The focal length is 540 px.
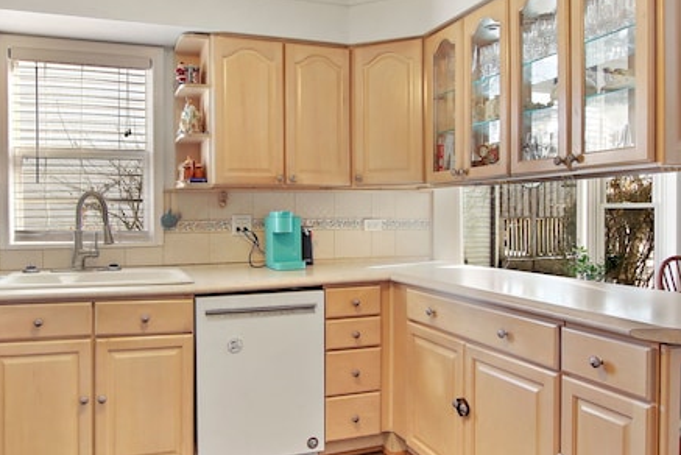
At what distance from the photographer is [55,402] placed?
2080mm

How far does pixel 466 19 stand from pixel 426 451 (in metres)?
1.98

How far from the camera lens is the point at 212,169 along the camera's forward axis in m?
2.63

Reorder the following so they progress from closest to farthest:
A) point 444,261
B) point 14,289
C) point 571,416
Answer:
point 571,416, point 14,289, point 444,261

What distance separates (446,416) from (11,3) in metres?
2.59

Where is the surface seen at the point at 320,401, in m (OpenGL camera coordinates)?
(-0.10, -0.80, -2.50)

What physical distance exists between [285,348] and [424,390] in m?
0.64

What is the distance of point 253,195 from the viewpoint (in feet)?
9.94

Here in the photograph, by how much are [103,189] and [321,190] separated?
122 cm

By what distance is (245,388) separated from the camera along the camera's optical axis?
92.7 inches

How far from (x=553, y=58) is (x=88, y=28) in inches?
83.7

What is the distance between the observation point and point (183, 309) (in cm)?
225

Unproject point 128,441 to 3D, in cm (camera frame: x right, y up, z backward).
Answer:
(-89, -90, -219)

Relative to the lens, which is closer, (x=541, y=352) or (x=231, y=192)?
(x=541, y=352)

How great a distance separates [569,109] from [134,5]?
1.97 metres

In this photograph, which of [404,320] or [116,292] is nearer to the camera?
[116,292]

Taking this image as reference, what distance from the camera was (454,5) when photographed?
263 cm

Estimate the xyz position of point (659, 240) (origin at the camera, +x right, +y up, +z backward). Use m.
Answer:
(2.62, -0.10, -4.67)

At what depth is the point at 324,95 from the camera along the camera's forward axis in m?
2.85

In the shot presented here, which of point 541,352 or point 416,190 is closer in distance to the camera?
point 541,352

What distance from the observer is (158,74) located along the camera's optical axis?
285 centimetres

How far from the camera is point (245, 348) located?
235cm

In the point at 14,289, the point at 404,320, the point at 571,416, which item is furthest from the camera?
the point at 404,320
